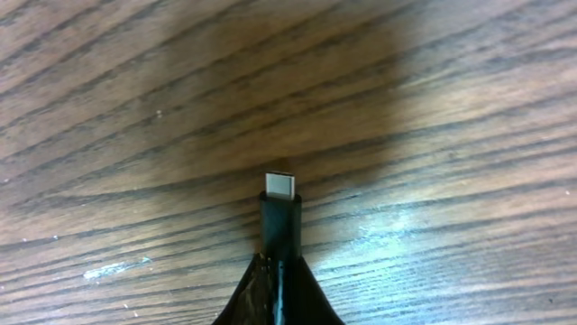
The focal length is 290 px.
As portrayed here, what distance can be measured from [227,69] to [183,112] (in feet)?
0.056

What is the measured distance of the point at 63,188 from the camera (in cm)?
9.1

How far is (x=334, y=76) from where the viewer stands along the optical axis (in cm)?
7.2

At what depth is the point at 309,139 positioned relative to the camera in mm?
79

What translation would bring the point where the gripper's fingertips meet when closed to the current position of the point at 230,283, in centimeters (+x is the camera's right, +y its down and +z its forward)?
(-1.9, 0.8, 0.8)

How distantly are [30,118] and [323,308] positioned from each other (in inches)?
3.67

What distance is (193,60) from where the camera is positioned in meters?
0.073

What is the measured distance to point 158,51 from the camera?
7.2 centimetres

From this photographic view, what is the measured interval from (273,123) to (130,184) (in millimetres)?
48

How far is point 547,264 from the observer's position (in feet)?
0.298

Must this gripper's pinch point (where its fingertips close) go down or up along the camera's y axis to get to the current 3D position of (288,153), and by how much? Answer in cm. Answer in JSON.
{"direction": "up", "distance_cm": 3.7}

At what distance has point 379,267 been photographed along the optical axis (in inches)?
3.75

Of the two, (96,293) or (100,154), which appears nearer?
(100,154)

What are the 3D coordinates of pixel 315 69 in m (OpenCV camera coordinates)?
(0.007, -0.023, 0.072)

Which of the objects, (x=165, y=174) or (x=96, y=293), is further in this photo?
(x=96, y=293)

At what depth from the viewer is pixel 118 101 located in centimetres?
7.8

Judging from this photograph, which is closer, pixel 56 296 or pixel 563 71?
pixel 563 71

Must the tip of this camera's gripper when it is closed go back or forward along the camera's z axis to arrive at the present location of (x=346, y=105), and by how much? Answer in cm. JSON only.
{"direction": "back", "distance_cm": 2.0}

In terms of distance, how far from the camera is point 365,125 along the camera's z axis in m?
0.077

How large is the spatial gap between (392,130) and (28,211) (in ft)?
0.383

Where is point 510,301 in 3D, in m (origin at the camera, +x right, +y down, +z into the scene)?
(0.076, 0.048, 0.098)

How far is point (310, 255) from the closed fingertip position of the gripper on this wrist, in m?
0.009

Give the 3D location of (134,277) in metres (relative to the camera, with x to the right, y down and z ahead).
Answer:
(-0.054, 0.042, 0.104)

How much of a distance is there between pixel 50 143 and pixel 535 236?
146 mm
